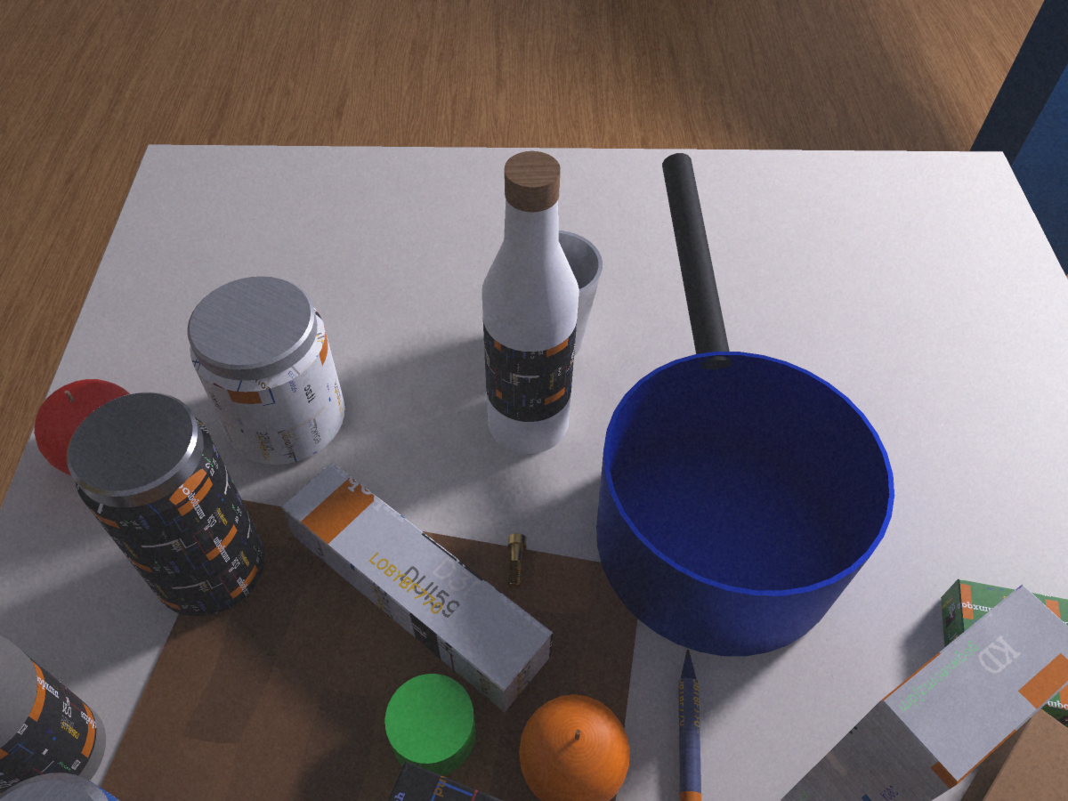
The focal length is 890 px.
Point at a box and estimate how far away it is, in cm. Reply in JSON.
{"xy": [420, 585], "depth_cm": 53.3}
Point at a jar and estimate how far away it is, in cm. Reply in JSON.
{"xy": [167, 501], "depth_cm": 45.8}
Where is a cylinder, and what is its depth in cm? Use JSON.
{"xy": [431, 724], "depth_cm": 49.3}
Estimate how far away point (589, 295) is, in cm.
63.2
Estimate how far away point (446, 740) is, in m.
0.488
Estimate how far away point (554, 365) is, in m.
0.565
